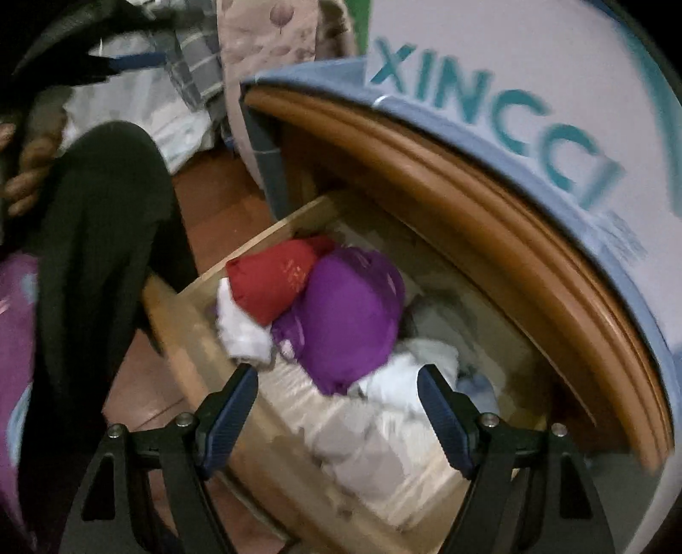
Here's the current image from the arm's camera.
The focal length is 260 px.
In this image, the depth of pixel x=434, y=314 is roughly 28.5 centimeters.
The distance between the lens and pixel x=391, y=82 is 14.0 centimeters.
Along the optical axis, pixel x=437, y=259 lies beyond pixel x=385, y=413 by 10.0 centimeters.
